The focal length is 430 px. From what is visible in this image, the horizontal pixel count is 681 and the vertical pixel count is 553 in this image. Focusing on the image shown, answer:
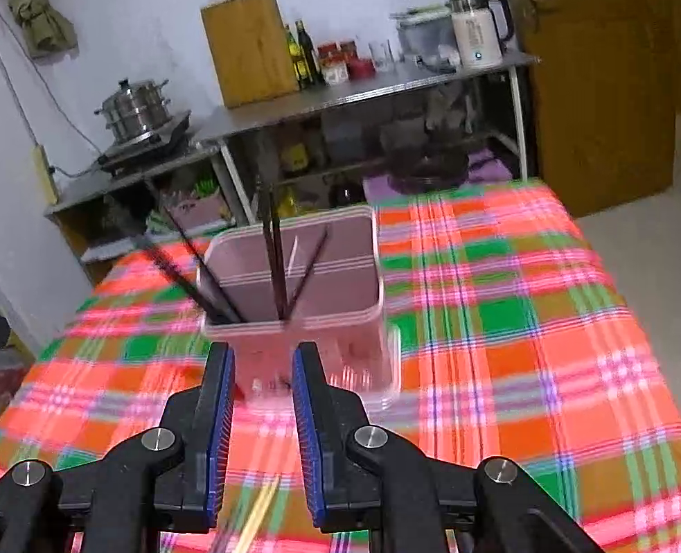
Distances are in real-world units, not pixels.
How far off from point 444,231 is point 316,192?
130.8cm

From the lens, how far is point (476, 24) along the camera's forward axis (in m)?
1.118

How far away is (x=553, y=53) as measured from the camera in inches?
49.16

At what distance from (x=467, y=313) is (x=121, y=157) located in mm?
1316

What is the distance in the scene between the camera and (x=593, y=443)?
0.268 m

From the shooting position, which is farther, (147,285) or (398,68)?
(398,68)

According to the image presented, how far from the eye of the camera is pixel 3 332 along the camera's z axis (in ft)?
0.543

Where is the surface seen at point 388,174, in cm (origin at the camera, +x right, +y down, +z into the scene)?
(19.3, -39.3, 162.9)

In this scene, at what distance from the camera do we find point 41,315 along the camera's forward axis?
4.265ft

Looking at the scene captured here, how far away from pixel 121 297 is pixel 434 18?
1347 millimetres

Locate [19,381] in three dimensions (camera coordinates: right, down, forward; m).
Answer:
(-1.470, 0.531, 1.539)

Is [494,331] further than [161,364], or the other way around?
[161,364]

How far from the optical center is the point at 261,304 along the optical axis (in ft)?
1.182

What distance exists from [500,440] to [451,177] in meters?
1.246

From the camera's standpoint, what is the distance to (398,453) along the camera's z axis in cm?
8.0

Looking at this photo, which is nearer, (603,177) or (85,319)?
(85,319)

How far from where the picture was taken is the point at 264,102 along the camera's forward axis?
152.6cm

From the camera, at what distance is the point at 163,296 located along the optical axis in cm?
57.2

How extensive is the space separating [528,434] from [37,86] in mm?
1869

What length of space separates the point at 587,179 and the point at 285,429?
1697 millimetres

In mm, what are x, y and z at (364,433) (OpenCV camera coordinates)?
(6, 33, 86)

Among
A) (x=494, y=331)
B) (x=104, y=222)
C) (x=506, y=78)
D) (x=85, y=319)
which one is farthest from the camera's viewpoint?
(x=104, y=222)

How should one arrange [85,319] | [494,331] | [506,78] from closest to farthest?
[494,331] → [85,319] → [506,78]
